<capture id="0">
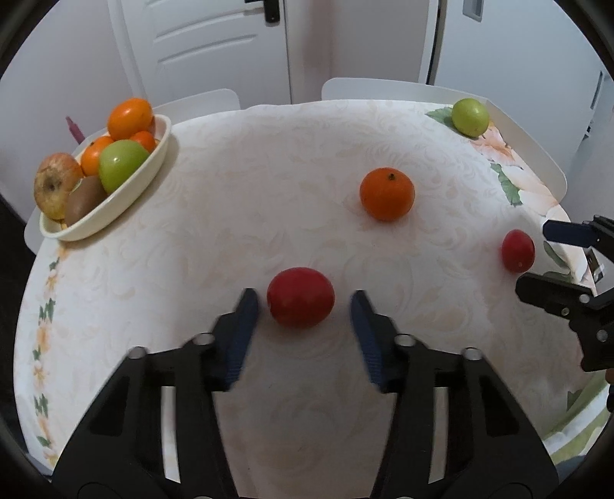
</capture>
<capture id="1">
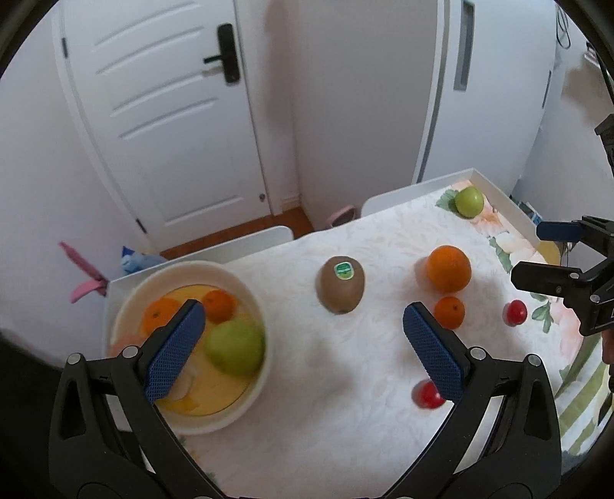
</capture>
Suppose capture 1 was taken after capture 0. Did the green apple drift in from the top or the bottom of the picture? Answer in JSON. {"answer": "the top"}
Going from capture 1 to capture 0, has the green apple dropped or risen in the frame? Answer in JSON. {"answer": "risen"}
